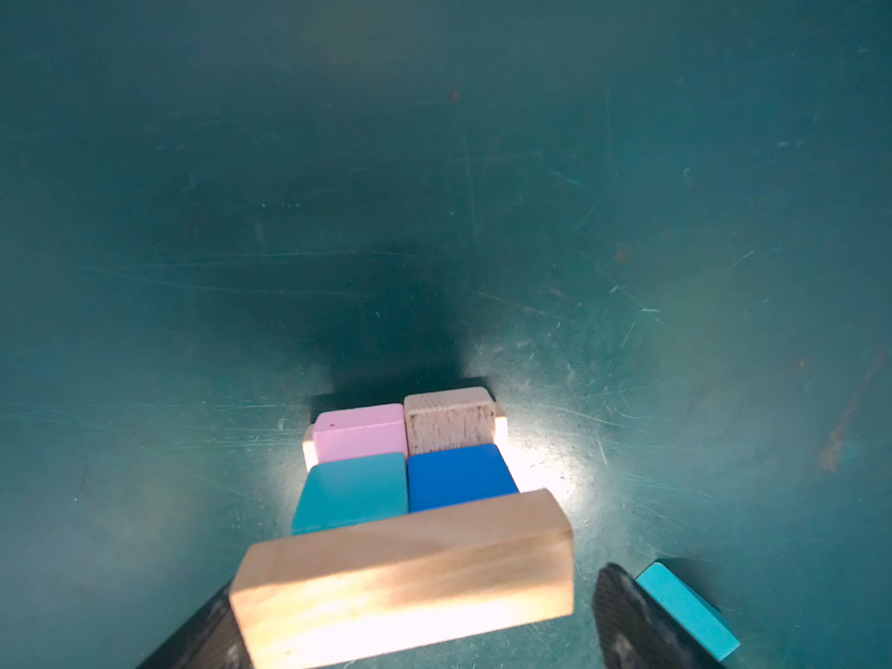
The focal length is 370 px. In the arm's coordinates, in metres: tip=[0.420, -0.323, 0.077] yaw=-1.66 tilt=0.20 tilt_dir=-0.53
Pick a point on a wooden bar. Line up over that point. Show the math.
Wooden bar: pixel (405, 578)
Going straight down, the gripper lands at: (425, 583)
Offset right in the image ≈ -0.005 m
Offset up in the image ≈ 0.010 m
Image right, in the arm's axes = (cos(yaw), sin(yaw)) = (cos(-1.66), sin(-1.66)) = (-0.089, -0.996)
Image up, in the arm's axes = (-sin(yaw), cos(yaw)) = (0.996, -0.089)
Move = offset right · image right + offset up · image up = -0.005 · (-0.089, -0.996) + 0.010 · (0.996, -0.089) = (0.010, 0.004) m
Goal = tip + move = (0.420, -0.323) + (0.010, 0.004) = (0.430, -0.319) m
Distance to move = √(0.010² + 0.004²) = 0.011 m
Lined up before the move (within 0.02 m)? 0.011 < 0.02, so yes
